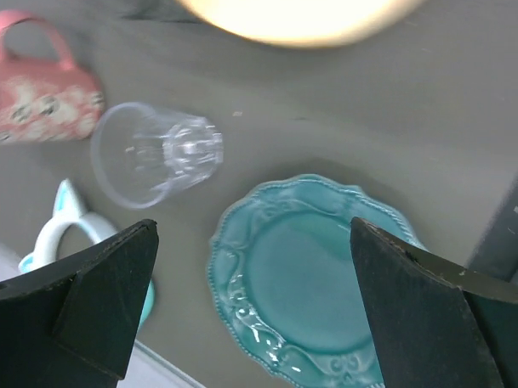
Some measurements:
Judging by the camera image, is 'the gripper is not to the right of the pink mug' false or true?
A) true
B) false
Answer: B
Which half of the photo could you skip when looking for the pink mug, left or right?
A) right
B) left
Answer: A
